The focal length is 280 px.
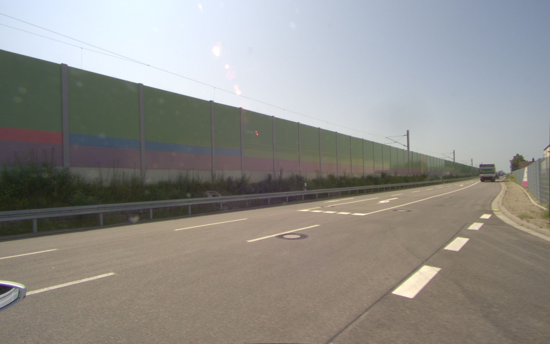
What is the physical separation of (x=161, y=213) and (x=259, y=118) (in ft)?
38.7

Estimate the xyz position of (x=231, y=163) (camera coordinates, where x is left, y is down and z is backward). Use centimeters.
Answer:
(318, -94, -2056)

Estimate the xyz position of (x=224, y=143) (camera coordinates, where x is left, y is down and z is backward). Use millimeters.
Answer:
(3635, -2298, -20106)

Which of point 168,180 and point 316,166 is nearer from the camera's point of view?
point 168,180

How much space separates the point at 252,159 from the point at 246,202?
5.73m

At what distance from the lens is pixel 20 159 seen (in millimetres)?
11668

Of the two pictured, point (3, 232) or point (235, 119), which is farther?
point (235, 119)

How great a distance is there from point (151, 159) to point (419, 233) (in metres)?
14.0

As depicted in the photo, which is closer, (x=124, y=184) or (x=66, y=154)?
(x=66, y=154)

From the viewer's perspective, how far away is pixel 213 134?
1934 cm

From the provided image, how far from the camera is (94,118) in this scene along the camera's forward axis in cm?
1388

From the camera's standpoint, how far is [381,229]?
8286mm

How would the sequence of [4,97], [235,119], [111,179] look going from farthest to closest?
[235,119] > [111,179] > [4,97]

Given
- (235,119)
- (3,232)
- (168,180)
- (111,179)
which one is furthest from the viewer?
(235,119)

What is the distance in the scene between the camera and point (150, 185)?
1569 centimetres

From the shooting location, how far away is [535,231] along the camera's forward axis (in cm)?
789

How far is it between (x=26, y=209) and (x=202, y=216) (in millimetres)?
6650

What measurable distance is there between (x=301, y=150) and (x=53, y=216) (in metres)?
20.7

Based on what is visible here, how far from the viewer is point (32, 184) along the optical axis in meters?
11.3

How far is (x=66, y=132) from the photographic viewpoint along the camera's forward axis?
42.6ft

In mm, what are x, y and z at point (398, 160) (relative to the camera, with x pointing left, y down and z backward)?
(-21823, -2924, -50057)

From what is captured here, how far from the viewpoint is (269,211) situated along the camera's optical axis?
46.1 feet

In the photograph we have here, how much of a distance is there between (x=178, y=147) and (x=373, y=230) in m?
13.2
